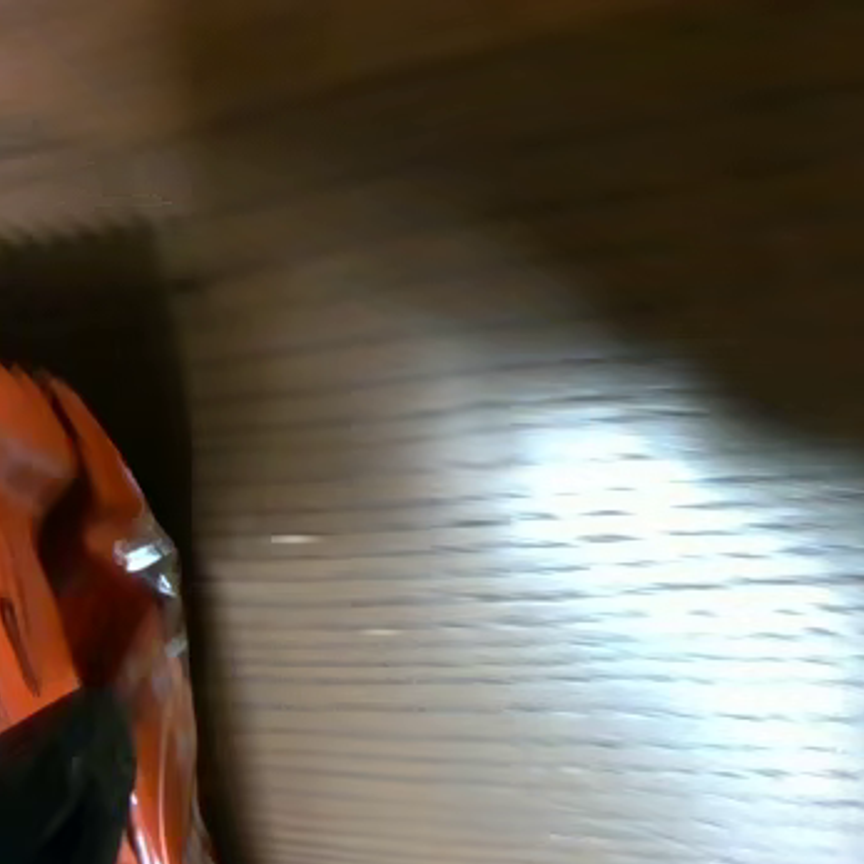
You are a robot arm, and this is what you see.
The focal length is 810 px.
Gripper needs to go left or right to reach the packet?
Left.
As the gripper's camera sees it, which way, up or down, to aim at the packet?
Up.
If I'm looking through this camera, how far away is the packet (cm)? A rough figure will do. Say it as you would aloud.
Ten centimetres.
